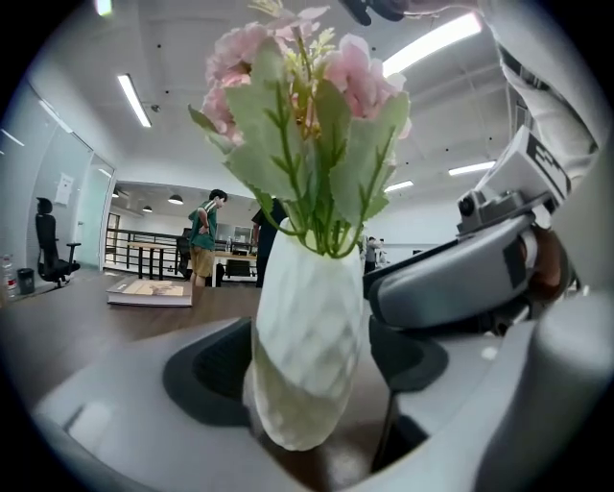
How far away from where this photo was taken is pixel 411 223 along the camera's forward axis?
4.114 metres

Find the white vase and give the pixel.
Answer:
[309,318]

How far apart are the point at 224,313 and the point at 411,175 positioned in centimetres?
461.2

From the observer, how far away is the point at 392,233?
459.7 centimetres

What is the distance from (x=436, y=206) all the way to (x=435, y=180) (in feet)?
2.681

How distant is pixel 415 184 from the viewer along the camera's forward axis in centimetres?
351.7

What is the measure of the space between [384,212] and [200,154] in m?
5.789

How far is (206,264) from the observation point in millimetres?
1614

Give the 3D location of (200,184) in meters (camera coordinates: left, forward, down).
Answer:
(2.424, 2.612, -1.361)

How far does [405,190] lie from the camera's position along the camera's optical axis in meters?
3.934

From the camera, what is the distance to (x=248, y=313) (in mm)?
341

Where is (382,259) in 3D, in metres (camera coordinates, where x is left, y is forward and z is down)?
(-2.405, 4.487, 0.479)

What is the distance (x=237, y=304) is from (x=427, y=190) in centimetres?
525.0

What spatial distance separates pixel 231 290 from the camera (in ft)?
1.627

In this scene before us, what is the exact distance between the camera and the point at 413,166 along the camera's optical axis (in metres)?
2.893
